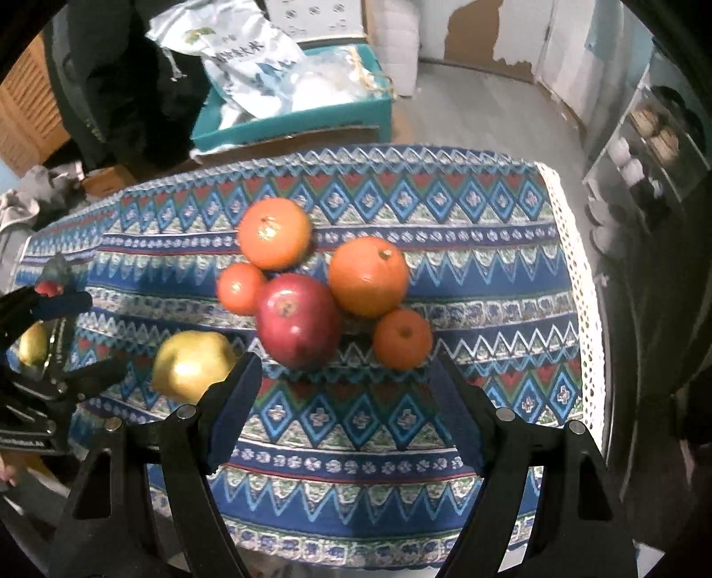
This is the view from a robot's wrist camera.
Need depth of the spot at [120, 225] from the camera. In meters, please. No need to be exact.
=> 0.28m
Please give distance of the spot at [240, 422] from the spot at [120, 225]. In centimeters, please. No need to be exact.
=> 36cm
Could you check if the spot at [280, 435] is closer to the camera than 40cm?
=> Yes
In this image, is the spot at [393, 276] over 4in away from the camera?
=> Yes
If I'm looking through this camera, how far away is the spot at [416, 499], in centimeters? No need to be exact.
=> 16cm
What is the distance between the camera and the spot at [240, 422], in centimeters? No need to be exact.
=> 9cm
